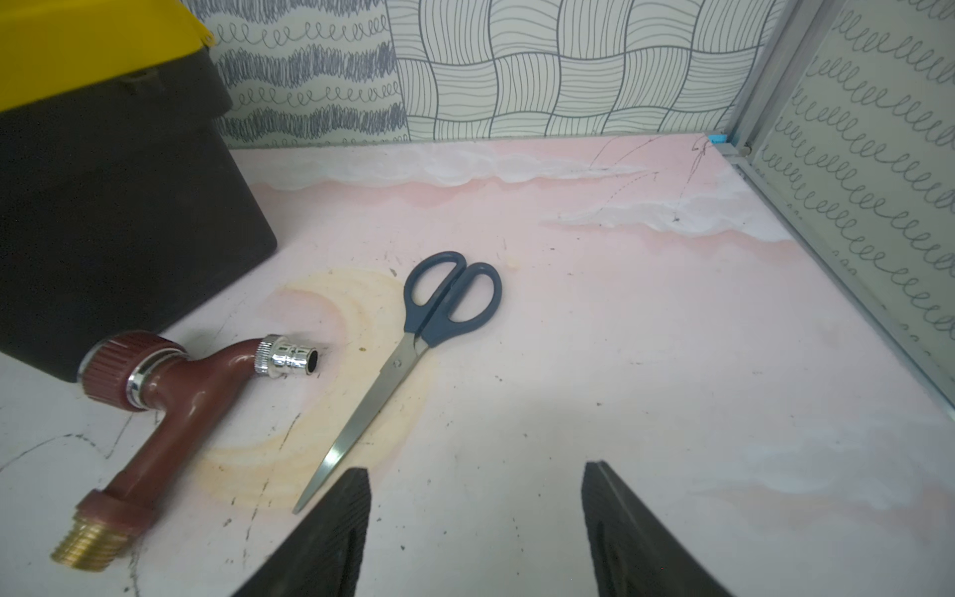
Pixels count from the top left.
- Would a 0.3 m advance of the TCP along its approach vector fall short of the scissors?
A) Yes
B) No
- B)
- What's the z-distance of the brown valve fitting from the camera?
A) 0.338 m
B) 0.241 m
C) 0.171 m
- C)
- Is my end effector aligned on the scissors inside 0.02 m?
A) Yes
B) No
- B)
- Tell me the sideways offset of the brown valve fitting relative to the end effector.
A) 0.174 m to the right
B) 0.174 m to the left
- B)
